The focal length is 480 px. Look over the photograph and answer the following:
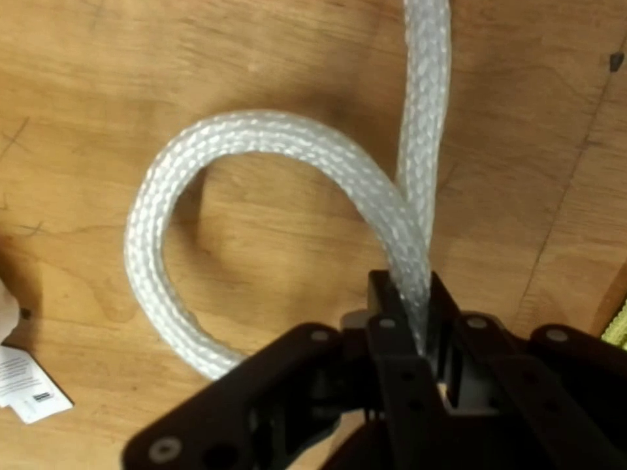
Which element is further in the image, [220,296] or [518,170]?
[220,296]

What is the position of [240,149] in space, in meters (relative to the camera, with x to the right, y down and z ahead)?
(-0.025, -0.028, 0.160)

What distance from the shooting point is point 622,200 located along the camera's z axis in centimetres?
18.9

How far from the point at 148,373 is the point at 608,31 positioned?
0.245 m

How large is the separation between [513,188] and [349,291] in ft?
0.266

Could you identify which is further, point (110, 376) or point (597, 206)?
point (110, 376)

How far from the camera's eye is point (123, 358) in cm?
24.1

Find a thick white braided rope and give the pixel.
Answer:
[255,130]

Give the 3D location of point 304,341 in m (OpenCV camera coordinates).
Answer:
(-0.002, 0.026, 0.117)

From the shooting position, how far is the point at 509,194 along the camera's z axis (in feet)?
0.627

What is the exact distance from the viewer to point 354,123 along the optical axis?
0.601ft

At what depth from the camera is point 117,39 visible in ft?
0.579

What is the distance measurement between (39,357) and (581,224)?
10.28 inches

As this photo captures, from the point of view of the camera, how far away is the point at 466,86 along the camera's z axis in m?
0.175

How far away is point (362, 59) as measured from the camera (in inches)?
6.83

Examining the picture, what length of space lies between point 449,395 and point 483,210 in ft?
0.290

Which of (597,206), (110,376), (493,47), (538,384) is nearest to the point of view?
(538,384)

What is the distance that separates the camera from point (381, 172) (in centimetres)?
15.2
